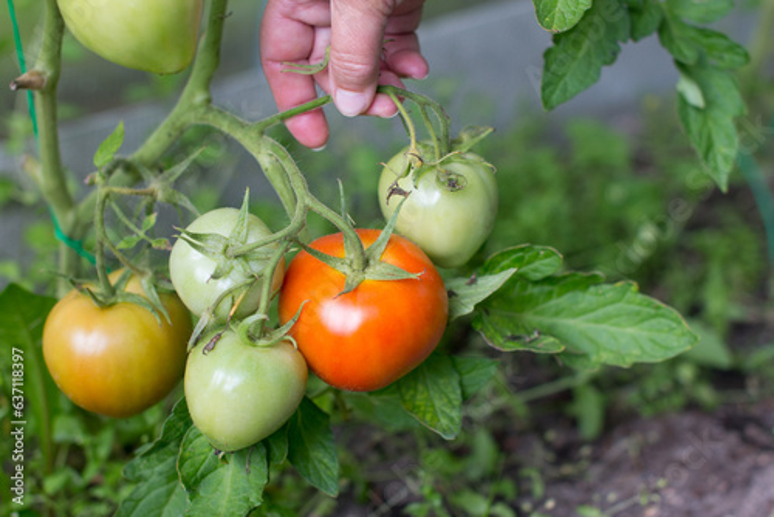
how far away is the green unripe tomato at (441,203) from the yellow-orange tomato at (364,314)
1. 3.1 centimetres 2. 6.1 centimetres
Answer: 2.
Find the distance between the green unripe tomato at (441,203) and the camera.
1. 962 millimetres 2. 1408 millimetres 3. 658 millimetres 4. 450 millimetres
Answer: 4.
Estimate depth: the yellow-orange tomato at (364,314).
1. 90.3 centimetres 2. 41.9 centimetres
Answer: 2.
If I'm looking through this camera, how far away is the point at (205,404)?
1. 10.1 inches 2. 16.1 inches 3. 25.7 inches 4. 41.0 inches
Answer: 2.
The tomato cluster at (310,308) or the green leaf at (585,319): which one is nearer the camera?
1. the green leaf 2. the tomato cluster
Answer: 2.
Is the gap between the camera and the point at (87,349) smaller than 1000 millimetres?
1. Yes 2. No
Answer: 1.
